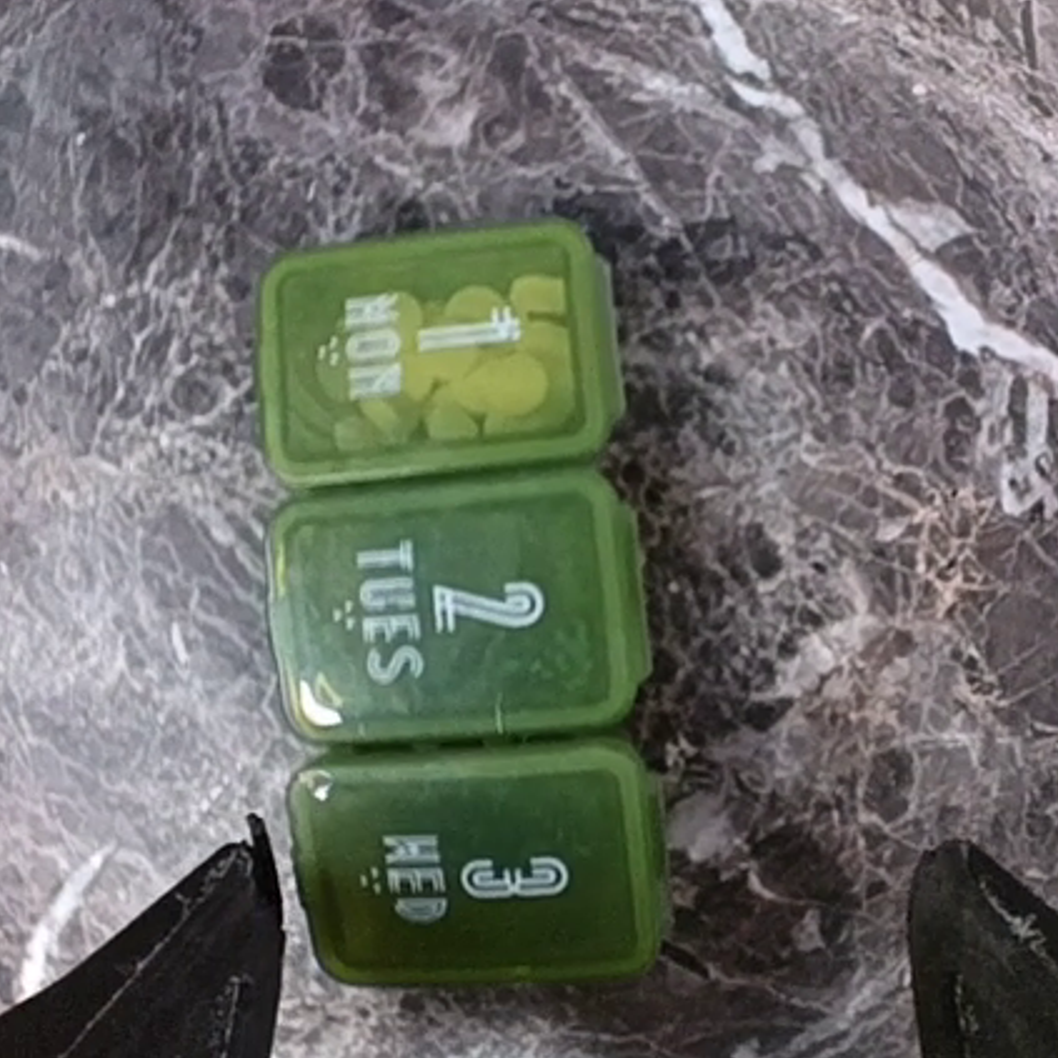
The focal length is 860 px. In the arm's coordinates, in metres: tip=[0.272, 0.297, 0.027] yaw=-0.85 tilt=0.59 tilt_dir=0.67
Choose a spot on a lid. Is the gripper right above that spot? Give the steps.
Lid: pixel (451, 611)
Spot straight below the gripper: (594, 899)
Gap right in the picture ≈ -0.015 m
Gap up in the picture ≈ 0.036 m
Picture right, in the arm's axes = (cos(yaw), sin(yaw)) = (cos(-0.85), sin(-0.85)) = (0.660, -0.751)
Picture up, in the arm's axes = (-sin(yaw), cos(yaw)) = (0.751, 0.660)
Move = gap right × picture right + gap up × picture up = -0.015 × (0.660, -0.751) + 0.036 × (0.751, 0.660) = (0.017, 0.035) m
Target = tip + move = (0.272, 0.297) + (0.017, 0.035) = (0.289, 0.332) m
Distance to move = √(0.017² + 0.035²) = 0.039 m
Lined up (within 0.02 m)? 0.039 ≥ 0.02, so no
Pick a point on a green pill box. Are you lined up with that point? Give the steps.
Green pill box: pixel (423, 351)
Spot straight below the gripper: (594, 899)
Gap right in the picture ≈ -0.018 m
Gap up in the picture ≈ 0.064 m
Picture right, in the arm's axes = (cos(yaw), sin(yaw)) = (cos(-0.85), sin(-0.85)) = (0.660, -0.751)
Picture up, in the arm's axes = (-sin(yaw), cos(yaw)) = (0.751, 0.660)
Move = gap right × picture right + gap up × picture up = -0.018 × (0.660, -0.751) + 0.064 × (0.751, 0.660) = (0.036, 0.056) m
Target = tip + move = (0.272, 0.297) + (0.036, 0.056) = (0.308, 0.353) m
Distance to move = √(0.036² + 0.056²) = 0.067 m
Lined up (within 0.02 m)? 0.067 ≥ 0.02, so no
